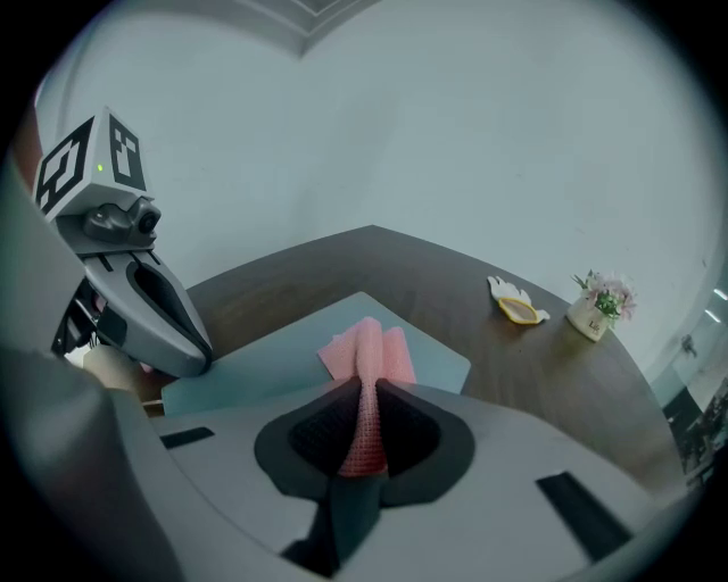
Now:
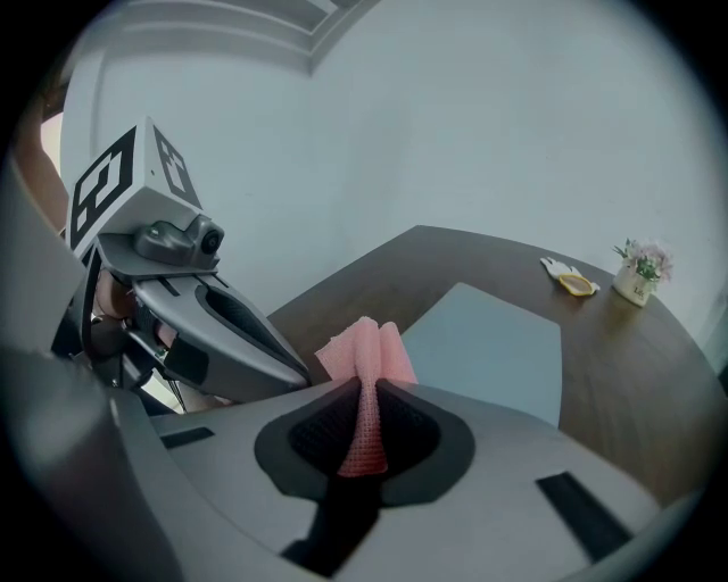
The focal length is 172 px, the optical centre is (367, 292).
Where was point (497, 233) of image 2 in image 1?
[451, 244]
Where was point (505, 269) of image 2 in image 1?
[438, 283]
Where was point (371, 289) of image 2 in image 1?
[265, 284]
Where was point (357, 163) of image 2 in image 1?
[323, 150]
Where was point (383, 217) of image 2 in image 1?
[339, 211]
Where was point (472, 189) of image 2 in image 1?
[432, 195]
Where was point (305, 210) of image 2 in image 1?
[260, 192]
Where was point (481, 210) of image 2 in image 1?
[438, 218]
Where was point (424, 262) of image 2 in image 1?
[347, 262]
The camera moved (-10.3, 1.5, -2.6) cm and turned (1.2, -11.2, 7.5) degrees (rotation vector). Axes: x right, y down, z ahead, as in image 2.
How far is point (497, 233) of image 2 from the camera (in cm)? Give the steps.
In image 1: (451, 244)
Lens distortion: too large to triangulate
Estimated depth ~ 54.6 cm
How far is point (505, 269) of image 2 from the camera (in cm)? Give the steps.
In image 1: (438, 283)
Lens distortion: too large to triangulate
Estimated depth ~ 31.1 cm
